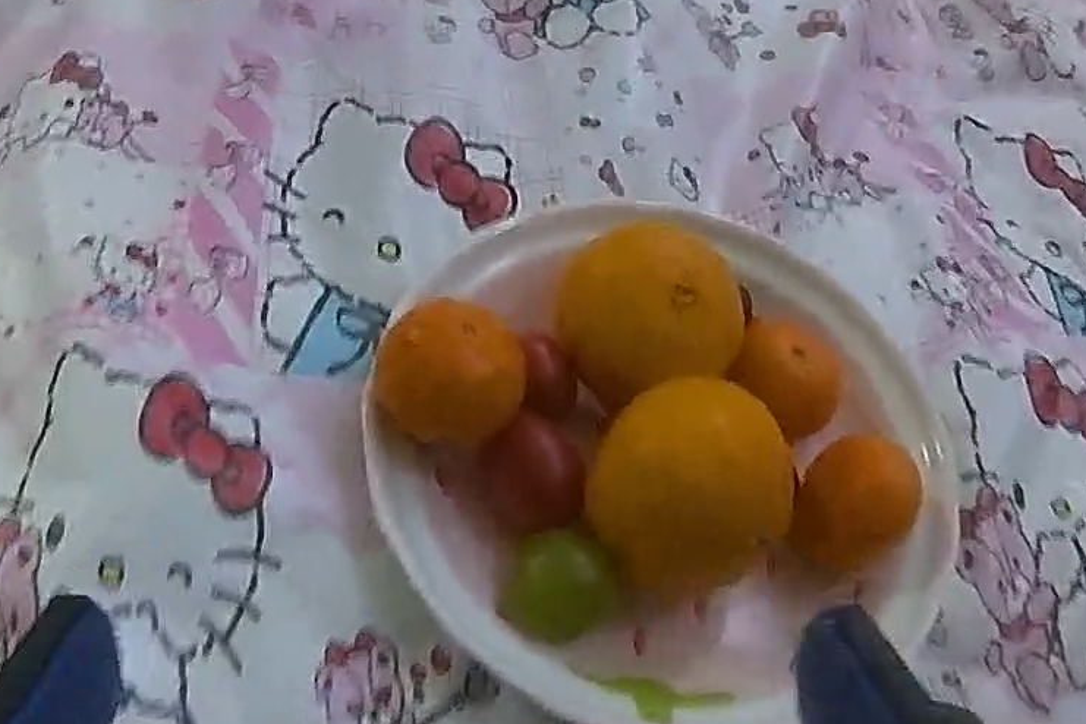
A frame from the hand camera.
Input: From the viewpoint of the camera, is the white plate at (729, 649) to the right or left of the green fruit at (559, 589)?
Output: Right.
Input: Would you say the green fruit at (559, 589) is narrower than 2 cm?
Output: Nope.
